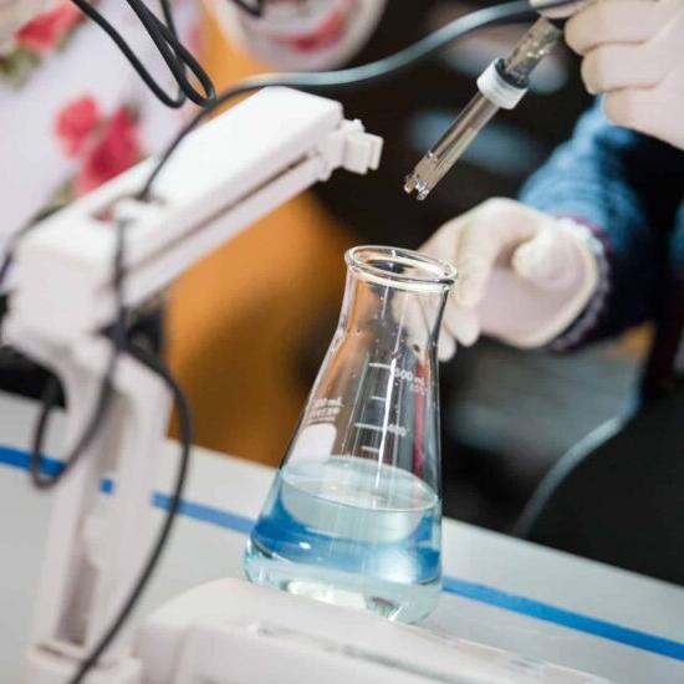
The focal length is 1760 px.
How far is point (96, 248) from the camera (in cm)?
62.7
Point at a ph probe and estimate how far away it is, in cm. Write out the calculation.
Pixel: (485, 105)
Edge pixels: (411, 193), (555, 23)
Apparent size = √((555 - 411)² + (193 - 23)²) = 223 px
True size ≈ 11.0 cm
Distance from the camera = focal length × true size / apparent size = 1760 × 11.0 / 223 = 86.8 cm
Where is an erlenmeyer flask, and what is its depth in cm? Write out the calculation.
Pixel: (365, 453)
Edge pixels: (338, 602), (402, 251)
Apparent size = √((402 - 338)² + (602 - 251)²) = 357 px
True size ≈ 16.5 cm
Distance from the camera = focal length × true size / apparent size = 1760 × 16.5 / 357 = 81.3 cm
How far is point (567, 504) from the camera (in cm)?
128.9
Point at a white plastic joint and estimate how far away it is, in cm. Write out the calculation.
Pixel: (499, 88)
Edge pixels: (481, 73), (516, 103)
Apparent size = √((516 - 481)² + (103 - 73)²) = 46 px
True size ≈ 2.3 cm
Distance from the camera = focal length × true size / apparent size = 1760 × 2.3 / 46 = 88.0 cm
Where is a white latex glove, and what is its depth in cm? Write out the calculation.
Pixel: (514, 275)
Edge pixels: (453, 289), (596, 258)
Apparent size = √((596 - 453)² + (289 - 258)²) = 146 px
True size ≈ 9.3 cm
Distance from the camera = focal length × true size / apparent size = 1760 × 9.3 / 146 = 112.1 cm
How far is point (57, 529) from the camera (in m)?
0.663
